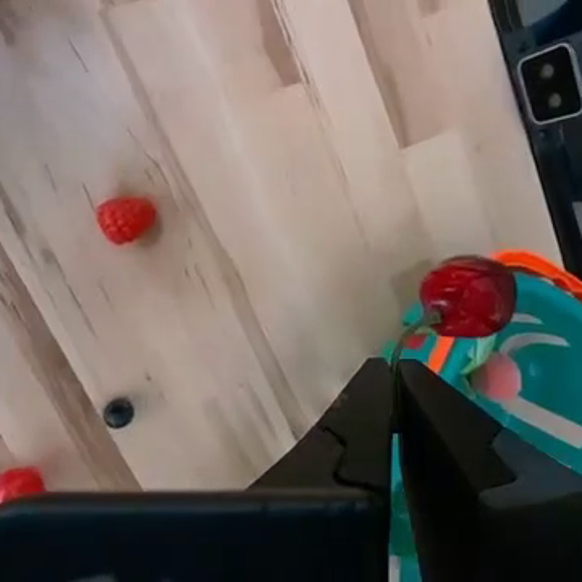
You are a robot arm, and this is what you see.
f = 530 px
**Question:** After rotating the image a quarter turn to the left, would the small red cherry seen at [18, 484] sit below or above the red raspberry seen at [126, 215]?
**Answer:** Below

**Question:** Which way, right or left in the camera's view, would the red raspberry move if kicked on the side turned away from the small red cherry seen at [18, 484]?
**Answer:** Left

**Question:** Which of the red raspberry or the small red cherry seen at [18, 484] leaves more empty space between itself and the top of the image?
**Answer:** The small red cherry

